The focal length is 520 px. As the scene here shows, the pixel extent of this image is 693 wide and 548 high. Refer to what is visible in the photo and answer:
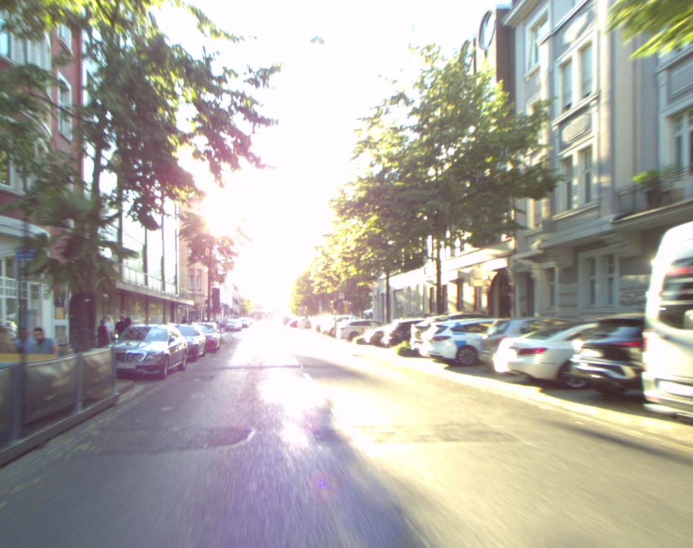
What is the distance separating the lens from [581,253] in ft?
72.5

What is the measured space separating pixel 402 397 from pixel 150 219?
7.14 m

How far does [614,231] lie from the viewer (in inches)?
737

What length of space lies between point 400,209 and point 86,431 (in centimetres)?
1545

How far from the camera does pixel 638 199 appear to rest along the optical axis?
61.8 feet

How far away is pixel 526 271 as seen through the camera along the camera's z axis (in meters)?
25.6

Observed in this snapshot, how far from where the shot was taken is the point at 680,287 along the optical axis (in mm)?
6669

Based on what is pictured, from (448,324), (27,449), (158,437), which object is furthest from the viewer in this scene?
(448,324)

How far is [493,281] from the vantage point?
2966 cm

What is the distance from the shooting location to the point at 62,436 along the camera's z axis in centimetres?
638

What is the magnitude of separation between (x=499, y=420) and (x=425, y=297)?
107ft

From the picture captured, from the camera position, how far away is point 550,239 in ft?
73.9

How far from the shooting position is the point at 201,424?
7.98 m

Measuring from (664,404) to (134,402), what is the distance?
8760mm

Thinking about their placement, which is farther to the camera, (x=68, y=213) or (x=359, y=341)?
(x=359, y=341)

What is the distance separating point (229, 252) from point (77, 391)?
25466 mm

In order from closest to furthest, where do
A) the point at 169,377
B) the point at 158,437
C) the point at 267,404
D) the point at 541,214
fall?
the point at 158,437 < the point at 267,404 < the point at 169,377 < the point at 541,214

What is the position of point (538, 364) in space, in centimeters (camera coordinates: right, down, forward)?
(382, 192, 1143)

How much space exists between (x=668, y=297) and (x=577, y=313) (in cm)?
1579

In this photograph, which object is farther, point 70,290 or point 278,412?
point 278,412

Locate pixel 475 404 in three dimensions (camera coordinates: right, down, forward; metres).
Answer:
(2.40, 2.59, 10.53)

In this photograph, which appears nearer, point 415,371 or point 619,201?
point 415,371

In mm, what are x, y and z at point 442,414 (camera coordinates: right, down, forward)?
(1600, 2500, 9386)
